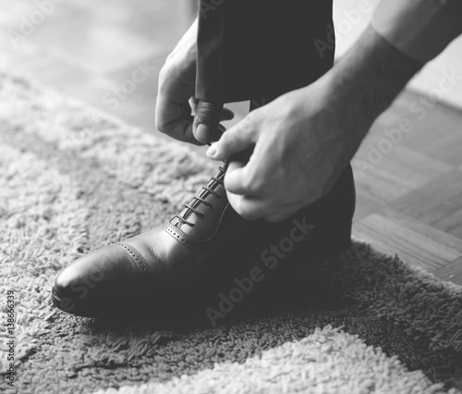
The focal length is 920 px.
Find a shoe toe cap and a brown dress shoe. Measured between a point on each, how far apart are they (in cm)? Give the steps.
Shoe toe cap: pixel (95, 282), depth ≈ 78.8 cm
Brown dress shoe: pixel (204, 257), depth ≈ 81.6 cm
Difference in the image plane ≈ 9.5 cm
Depth difference = 81.6 - 78.8 = 2.8 cm
Total distance = √(difference in the image plane² + depth difference²) = √(9.5² + 2.8²) = 9.9 cm
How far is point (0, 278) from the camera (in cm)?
86.1
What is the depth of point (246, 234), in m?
0.83
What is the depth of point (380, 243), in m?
0.93
